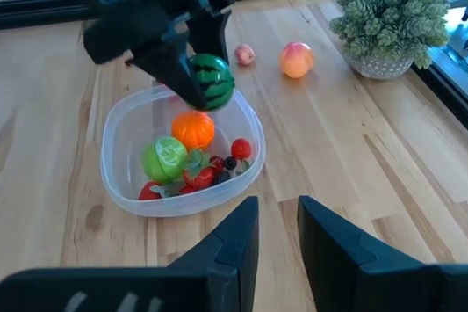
To bring the peach-coloured fruit located at (296, 60) toward the light green fruit located at (163, 160), should the gripper drag it rightward in the image? no
If the light green fruit located at (163, 160) and the peach-coloured fruit located at (296, 60) swapped places, would the light green fruit located at (163, 160) end up farther left in the picture? no
If you slide a sheet of paper up over the printed photo from its bottom edge, which of the peach-coloured fruit located at (296, 60) or the orange fruit located at (193, 129) gets hidden first? the orange fruit
Suppose you tipped the photo onto its side so its top edge faced right. Which of the peach-coloured fruit located at (296, 60) or the small red tomato located at (241, 148) would sit nearer the left edge? the small red tomato
